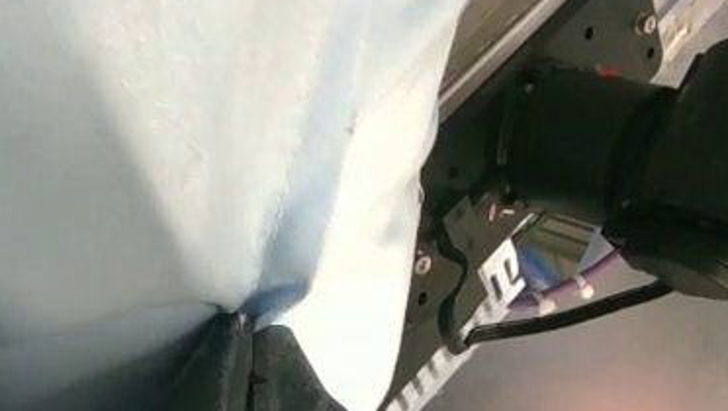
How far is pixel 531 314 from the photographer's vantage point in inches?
17.53

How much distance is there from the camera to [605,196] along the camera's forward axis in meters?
0.341

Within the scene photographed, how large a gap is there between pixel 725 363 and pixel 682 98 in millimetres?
378

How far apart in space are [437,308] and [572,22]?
0.467ft

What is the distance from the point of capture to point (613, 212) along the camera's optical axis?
332 millimetres

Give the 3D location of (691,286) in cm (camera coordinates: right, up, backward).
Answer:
(11.5, -2.9, -31.6)

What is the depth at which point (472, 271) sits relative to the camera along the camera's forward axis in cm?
39.6

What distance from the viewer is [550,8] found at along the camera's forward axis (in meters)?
0.395

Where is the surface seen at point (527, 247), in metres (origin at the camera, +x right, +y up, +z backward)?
(0.079, -0.021, -0.429)

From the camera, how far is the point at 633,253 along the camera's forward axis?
0.318 m

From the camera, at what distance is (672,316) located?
0.555 m

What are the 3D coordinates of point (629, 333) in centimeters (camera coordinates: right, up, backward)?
(15.7, -7.7, -52.6)

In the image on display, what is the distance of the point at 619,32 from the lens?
0.422 meters

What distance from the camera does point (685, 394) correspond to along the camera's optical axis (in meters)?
0.603
